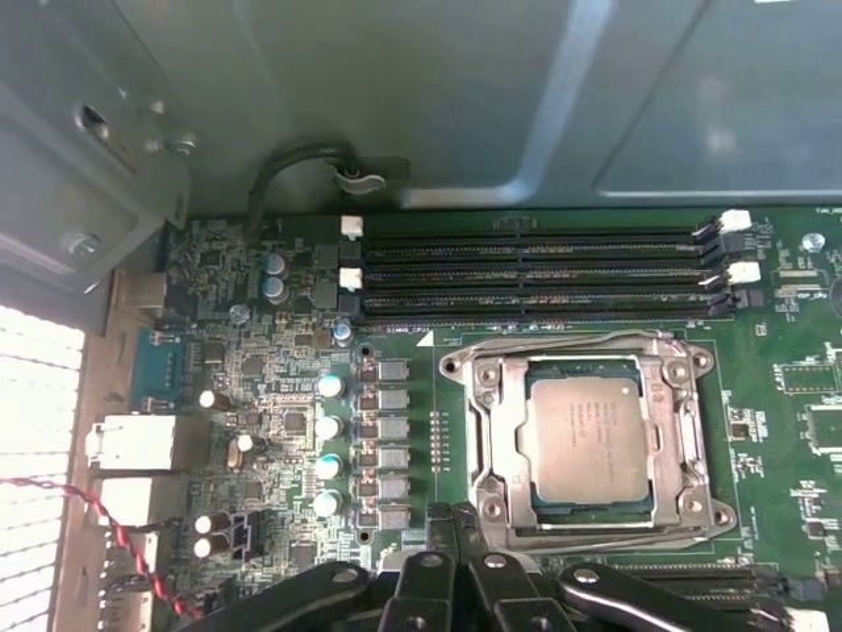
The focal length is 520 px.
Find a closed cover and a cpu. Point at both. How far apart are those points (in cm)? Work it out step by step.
Closed cover: pixel (684, 396), depth ≈ 18.8 cm
Cpu: pixel (579, 447), depth ≈ 18.2 cm
Difference across the image ≈ 4.4 cm
Depth difference = 18.8 - 18.2 = 0.6 cm
Straight-line distance = √(difference across the image² + depth difference²) = √(4.4² + 0.6²) = 4.4 cm
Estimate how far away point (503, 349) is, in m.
0.192
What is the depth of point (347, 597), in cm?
10.0
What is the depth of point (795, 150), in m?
0.176
